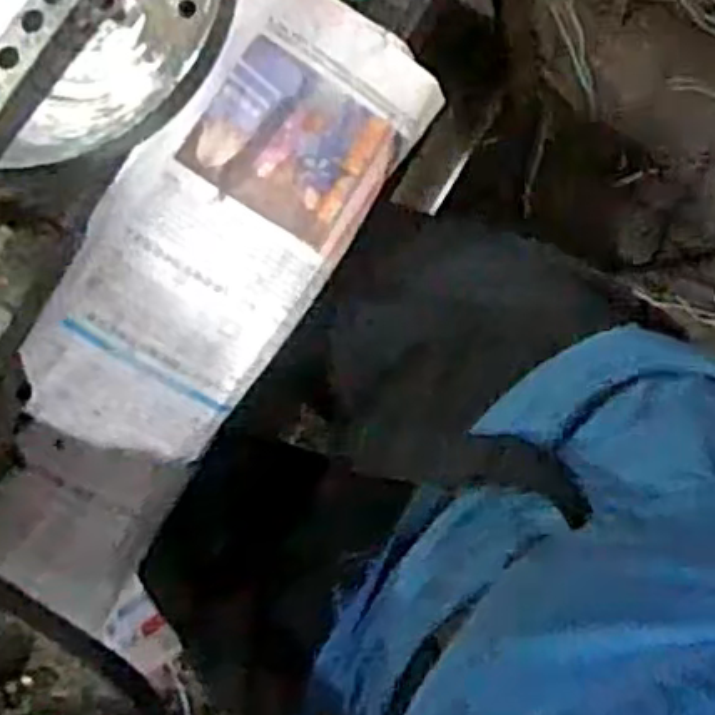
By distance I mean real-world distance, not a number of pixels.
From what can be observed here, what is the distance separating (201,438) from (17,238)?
0.17 metres

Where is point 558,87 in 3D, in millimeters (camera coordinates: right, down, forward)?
(264, -353, 1253)

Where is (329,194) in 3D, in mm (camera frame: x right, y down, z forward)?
(-13, -94, 568)

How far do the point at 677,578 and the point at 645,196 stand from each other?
36.96 inches

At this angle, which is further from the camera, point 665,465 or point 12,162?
point 665,465

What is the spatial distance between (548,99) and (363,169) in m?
0.76

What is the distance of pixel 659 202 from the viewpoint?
1.25m

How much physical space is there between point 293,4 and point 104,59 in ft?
0.44

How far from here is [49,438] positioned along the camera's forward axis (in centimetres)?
58.9

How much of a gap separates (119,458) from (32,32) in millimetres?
247

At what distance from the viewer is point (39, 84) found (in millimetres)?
453

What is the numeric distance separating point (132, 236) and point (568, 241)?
2.679ft

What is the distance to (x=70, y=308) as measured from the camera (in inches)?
22.50

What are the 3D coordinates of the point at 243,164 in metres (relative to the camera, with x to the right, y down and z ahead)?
(-0.060, -0.108, 0.556)

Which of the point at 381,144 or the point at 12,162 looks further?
the point at 381,144

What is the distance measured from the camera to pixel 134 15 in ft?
1.48

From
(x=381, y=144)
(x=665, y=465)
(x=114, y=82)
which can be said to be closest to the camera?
(x=114, y=82)

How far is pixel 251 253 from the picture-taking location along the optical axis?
0.57m

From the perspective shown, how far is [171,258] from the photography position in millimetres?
565

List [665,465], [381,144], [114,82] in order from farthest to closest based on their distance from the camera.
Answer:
1. [381,144]
2. [665,465]
3. [114,82]

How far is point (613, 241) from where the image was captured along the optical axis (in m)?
1.26

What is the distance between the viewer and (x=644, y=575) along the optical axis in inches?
16.04
